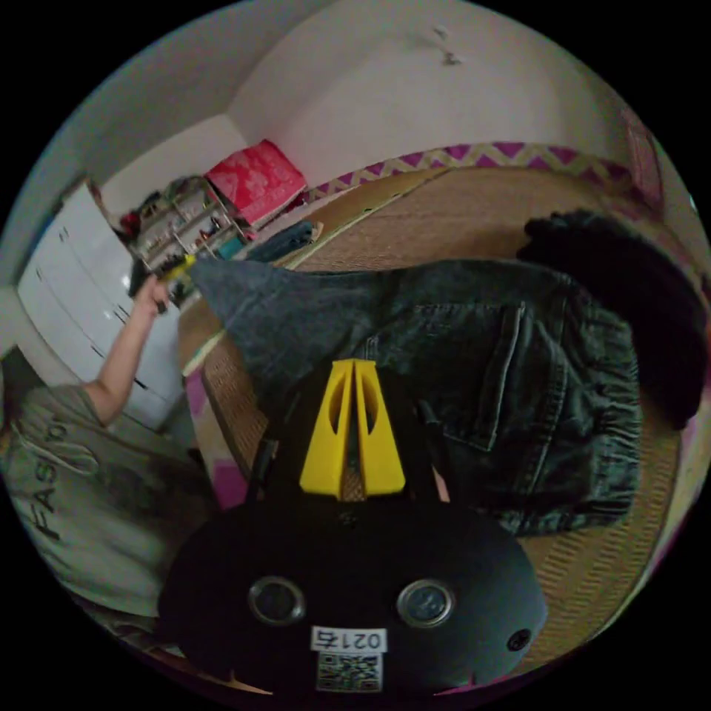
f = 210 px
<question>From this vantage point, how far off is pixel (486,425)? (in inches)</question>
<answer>Approximately 7.0 inches</answer>
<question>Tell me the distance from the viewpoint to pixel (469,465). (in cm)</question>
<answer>Approximately 17.2 centimetres</answer>
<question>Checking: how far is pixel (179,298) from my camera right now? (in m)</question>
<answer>Approximately 1.780 metres</answer>
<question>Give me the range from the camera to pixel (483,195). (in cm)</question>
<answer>Approximately 50.2 centimetres</answer>
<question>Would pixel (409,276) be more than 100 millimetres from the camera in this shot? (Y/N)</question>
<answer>Y</answer>
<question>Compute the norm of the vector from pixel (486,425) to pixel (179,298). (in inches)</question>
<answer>Approximately 108.9 inches</answer>
